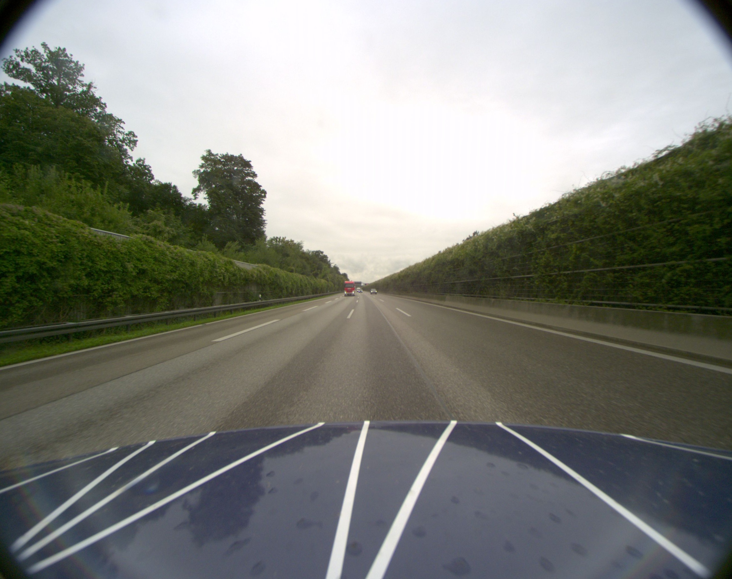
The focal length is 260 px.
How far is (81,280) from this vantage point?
31.4 feet

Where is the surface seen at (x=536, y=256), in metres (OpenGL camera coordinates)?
(6.96, 1.48, -10.55)

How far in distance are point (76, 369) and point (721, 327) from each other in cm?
1363

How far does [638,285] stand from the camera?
656 cm

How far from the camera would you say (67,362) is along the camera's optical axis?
6.92 meters

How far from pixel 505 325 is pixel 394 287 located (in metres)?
47.9

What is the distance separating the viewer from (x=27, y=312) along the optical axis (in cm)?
829

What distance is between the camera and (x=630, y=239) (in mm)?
6818

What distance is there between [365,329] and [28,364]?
9485 mm

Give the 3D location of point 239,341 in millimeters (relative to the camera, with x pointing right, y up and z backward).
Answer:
(-4399, -1701, -8840)

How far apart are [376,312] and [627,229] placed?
13.1 m

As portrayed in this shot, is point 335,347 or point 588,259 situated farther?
point 588,259

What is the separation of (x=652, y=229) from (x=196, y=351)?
12.5 meters

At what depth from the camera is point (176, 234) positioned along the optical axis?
1867cm

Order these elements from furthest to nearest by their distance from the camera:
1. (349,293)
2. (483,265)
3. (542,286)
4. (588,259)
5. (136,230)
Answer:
(349,293) > (136,230) > (483,265) > (542,286) > (588,259)

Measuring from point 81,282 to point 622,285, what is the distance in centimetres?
1799

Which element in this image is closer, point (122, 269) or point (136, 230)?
point (122, 269)

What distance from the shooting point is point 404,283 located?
45099 millimetres

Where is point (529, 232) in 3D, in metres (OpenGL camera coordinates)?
(6.78, 2.52, -10.78)

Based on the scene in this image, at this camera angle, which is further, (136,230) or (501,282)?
(136,230)

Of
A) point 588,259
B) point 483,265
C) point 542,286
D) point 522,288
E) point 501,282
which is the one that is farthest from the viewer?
point 483,265

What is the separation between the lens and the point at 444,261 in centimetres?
2242

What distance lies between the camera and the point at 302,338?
907 centimetres
